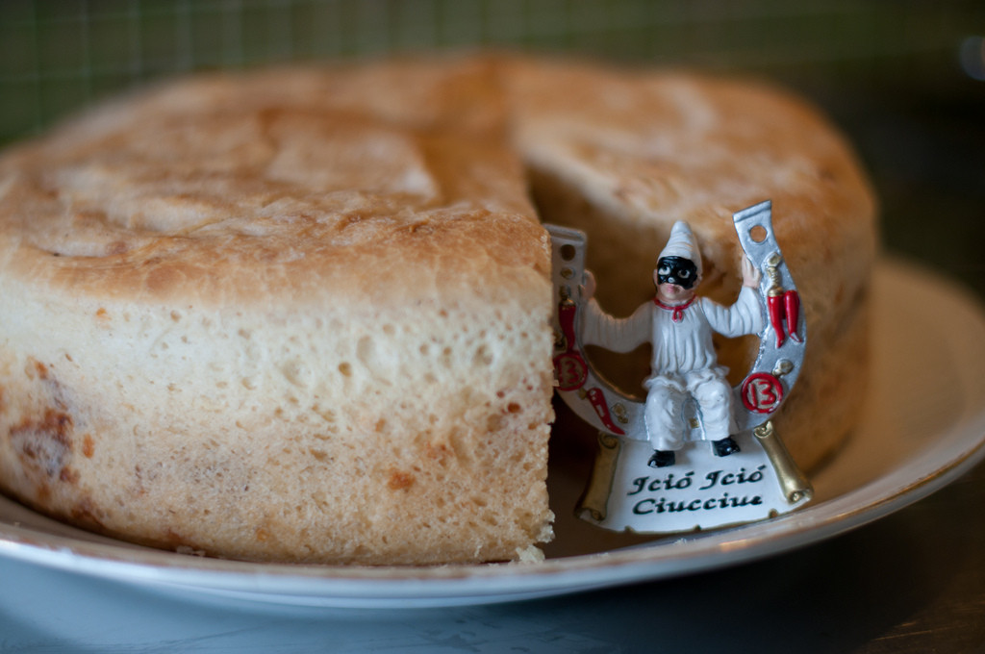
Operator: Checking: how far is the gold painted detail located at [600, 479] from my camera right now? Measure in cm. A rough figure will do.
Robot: 27 cm.
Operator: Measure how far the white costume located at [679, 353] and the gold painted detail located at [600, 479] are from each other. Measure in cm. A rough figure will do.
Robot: 3 cm.
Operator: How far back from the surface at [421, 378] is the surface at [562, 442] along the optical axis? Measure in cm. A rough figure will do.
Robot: 5 cm.
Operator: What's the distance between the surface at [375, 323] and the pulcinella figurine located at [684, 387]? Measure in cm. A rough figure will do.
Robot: 6 cm.
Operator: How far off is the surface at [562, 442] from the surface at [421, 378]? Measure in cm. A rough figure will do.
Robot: 6 cm.
